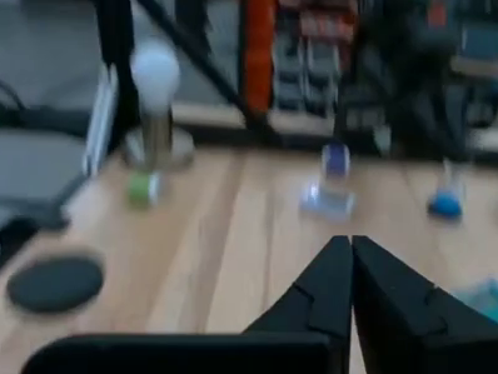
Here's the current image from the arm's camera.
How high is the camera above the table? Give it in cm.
26.1 centimetres

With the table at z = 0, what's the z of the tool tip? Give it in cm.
19.4 centimetres

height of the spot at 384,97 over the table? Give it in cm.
14.9 centimetres

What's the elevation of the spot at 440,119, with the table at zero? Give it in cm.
14.2 centimetres

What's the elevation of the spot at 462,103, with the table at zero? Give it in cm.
15.5 centimetres

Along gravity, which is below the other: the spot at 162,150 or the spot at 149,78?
the spot at 162,150

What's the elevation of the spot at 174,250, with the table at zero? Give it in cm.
0.0 centimetres

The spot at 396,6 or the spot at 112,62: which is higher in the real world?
the spot at 396,6

